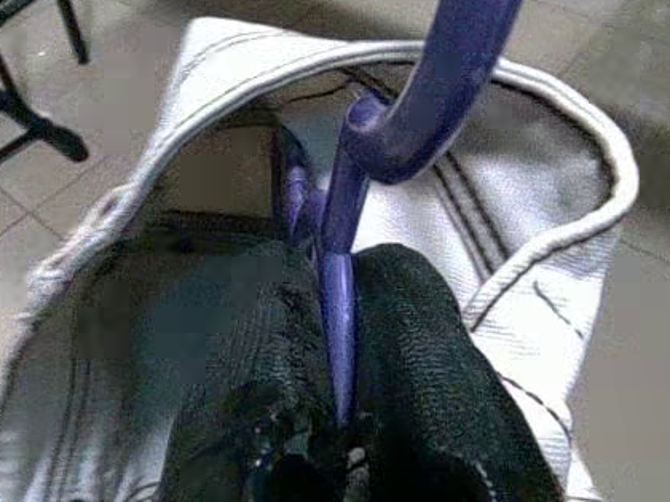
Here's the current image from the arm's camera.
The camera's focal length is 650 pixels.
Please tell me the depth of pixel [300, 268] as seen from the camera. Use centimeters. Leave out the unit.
8.5
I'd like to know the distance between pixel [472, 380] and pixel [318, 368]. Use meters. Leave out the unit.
0.015
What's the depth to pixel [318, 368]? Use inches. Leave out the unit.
2.6
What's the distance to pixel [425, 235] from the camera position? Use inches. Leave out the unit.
4.9
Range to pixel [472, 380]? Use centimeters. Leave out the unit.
6.4
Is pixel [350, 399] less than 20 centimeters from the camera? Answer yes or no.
yes
